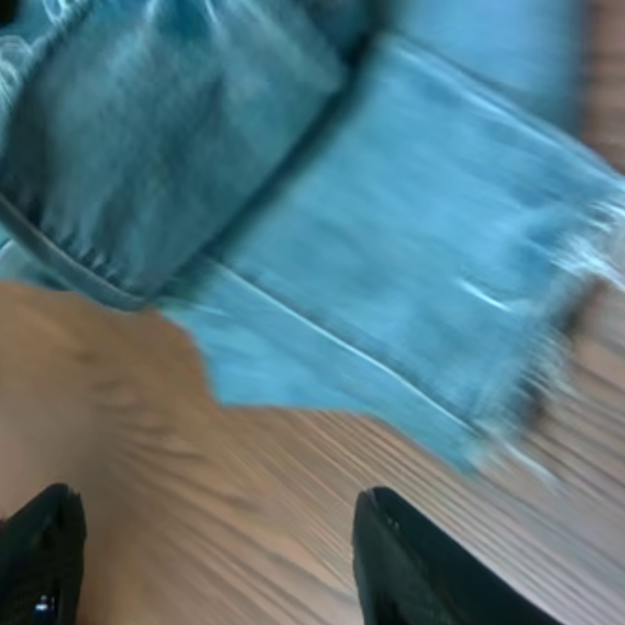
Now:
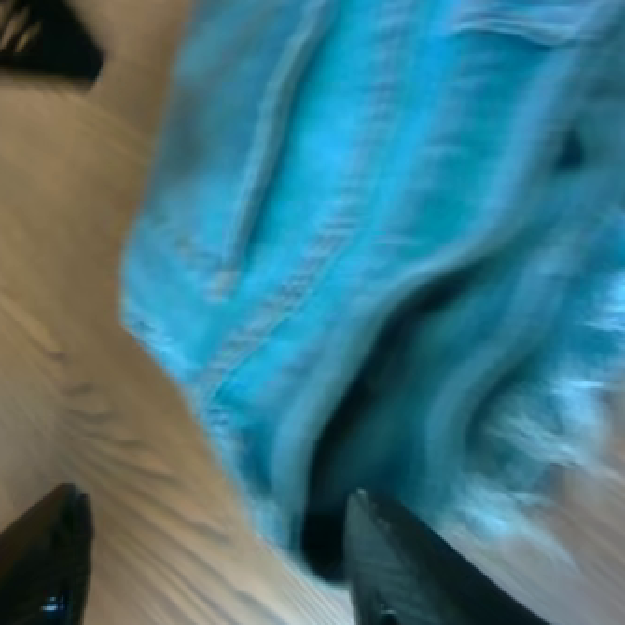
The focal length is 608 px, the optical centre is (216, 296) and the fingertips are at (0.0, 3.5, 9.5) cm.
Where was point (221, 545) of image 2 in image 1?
[250, 513]
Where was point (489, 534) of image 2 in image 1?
[478, 462]
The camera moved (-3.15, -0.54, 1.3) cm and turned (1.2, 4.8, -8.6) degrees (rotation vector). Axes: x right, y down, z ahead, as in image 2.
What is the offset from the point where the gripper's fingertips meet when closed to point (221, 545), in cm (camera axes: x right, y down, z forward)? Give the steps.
Same point in image 1: (250, 513)
Lens distortion: small
With the camera's turn undone = (250, 513) rotated by (-1.2, -4.8, 8.6) degrees = (165, 527)
Parallax in x = 165 − 221 = -56 px
Pixels from centre = 165 − 216 = -51 px
Depth = (focal length × move right − pixels from centre × move ahead) ÷ parallax = (608 × (-3.15) − (-51) × 1.3) ÷ (-56) = (-1915.2 − (-66.3)) ÷ (-56) = -1848.9 ÷ (-56) = 33.0 cm
Right of the camera = (x − centre x) × depth ÷ focal length = (221 − 216) × 33.0 ÷ 608 = 0.3 cm
Down from the camera = (y − centre y) × depth ÷ focal length = (545 − 296) × 33.0 ÷ 608 = 13.5 cm
Offset = (right, down, depth) − fingertips = (0.3, 13.5, 33.0) − (0.0, 3.5, 9.5) = (0.3, 10.0, 23.5) cm
If I closed now, would that point be between the fingertips? no
